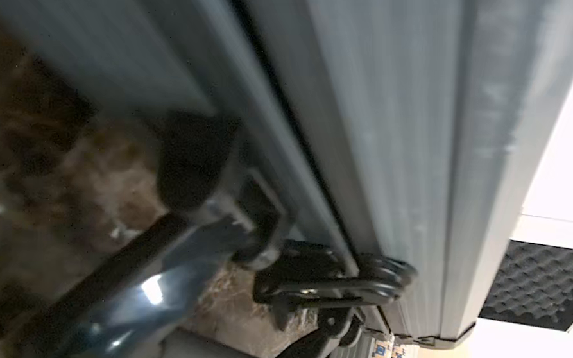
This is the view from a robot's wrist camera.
Distance of the point at (298, 341) relative to the point at (0, 92) in cm? Roughly is fine.
14
What's the depth to the point at (151, 95) in cm? Roughly is fine.
9
What distance is the point at (308, 200) from the camera at in cm? Roughly is fine.
11
